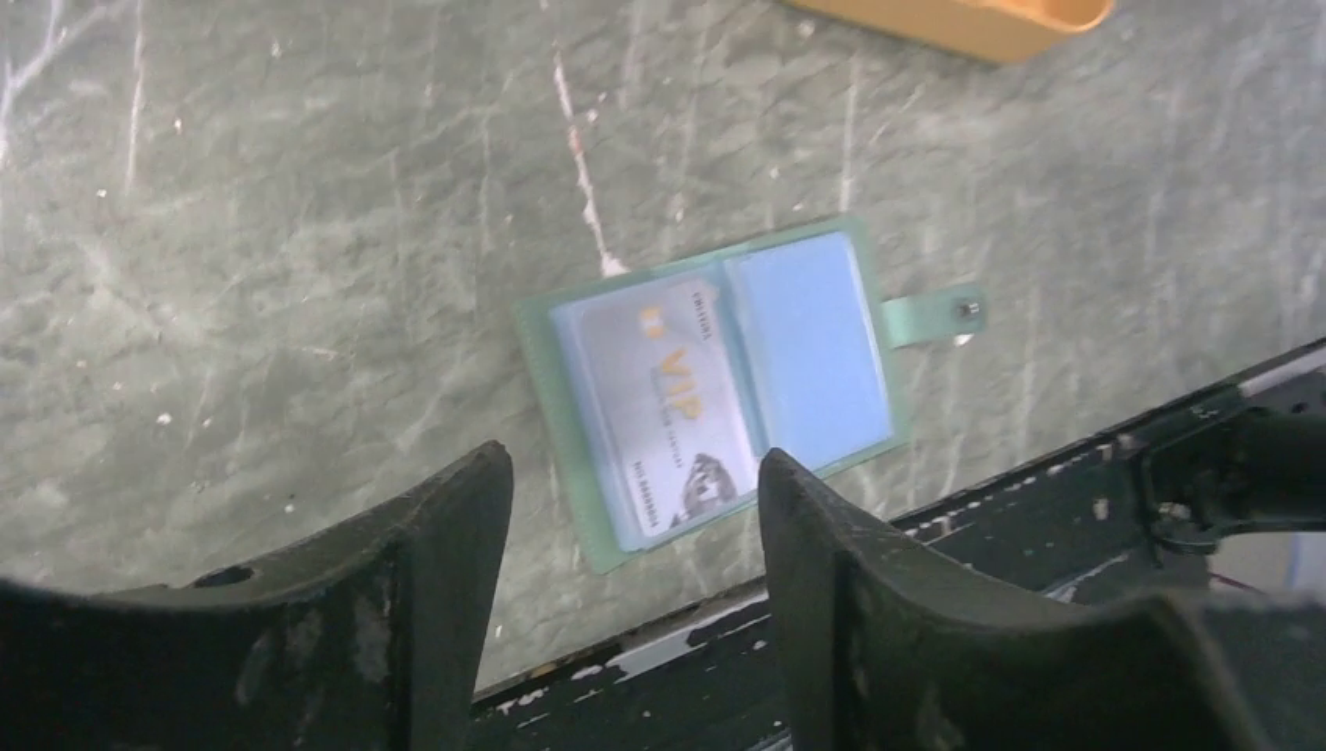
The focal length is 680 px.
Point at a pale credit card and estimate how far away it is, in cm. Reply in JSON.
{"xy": [651, 337], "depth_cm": 24.8}
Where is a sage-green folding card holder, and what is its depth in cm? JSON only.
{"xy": [710, 359], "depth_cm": 26.0}
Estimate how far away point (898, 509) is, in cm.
31.2
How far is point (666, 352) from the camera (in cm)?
25.1
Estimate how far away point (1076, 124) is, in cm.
36.3
